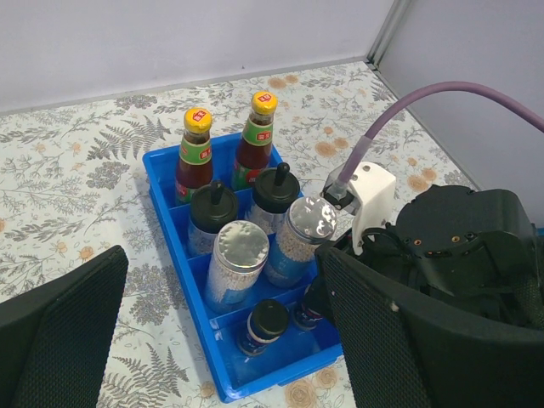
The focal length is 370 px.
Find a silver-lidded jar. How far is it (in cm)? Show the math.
Position in the image: (241, 246)
Endpoints: (211, 262), (259, 273)
Size in the image = sqrt((259 - 211)^2 + (273 - 262)^2) = 49 px
Physical size ≈ 5.4 cm
Distance from the camera = focal length * physical size / size in the image = 370 * 5.4 / 49 = 40.8 cm
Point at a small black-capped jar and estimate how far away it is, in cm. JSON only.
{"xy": [213, 201], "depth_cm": 44.9}
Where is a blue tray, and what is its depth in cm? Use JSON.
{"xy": [298, 348], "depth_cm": 48.1}
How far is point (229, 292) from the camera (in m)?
0.42
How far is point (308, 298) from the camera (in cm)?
41.1
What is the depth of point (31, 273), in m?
0.50
